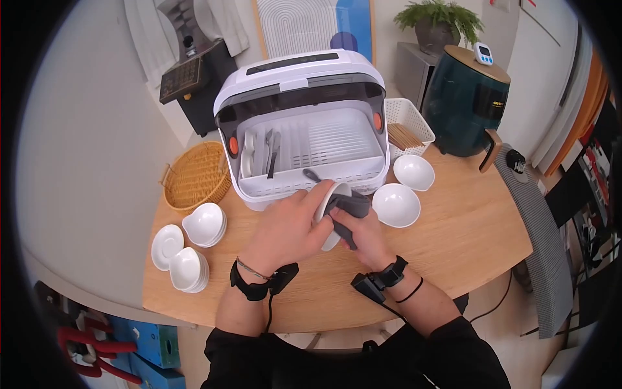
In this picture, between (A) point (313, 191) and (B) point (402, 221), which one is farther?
(B) point (402, 221)

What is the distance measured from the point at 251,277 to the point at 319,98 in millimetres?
629

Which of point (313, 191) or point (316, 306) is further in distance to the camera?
point (316, 306)

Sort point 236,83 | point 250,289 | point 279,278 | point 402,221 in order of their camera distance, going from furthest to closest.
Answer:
point 402,221 > point 236,83 > point 279,278 > point 250,289

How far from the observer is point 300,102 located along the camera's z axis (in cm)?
66.3

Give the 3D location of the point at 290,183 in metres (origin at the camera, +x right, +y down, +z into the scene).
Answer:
(-0.076, -0.013, 0.484)

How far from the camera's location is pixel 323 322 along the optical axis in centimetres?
33.4

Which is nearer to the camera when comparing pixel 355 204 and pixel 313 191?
pixel 313 191

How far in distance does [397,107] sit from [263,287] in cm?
62.0

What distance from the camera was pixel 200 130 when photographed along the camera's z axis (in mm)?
845

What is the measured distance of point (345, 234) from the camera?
0.341m

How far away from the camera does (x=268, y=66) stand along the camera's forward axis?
32.4 cm

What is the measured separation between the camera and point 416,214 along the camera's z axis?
1.408ft

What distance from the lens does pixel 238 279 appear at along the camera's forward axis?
9.00 inches

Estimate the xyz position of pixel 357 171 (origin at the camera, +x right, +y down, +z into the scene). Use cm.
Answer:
(8.6, -4.3, 48.3)

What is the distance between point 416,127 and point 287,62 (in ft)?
1.408

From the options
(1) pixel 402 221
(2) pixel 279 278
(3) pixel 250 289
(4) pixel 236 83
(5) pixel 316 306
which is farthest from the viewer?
(1) pixel 402 221

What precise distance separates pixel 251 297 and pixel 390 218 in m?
0.340

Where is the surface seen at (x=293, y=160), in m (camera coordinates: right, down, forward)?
(-0.078, -0.077, 0.530)

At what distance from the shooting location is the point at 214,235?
1.336 feet

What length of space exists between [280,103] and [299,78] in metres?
0.363

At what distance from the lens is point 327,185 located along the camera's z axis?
28.6cm

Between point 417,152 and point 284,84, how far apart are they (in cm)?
39.2
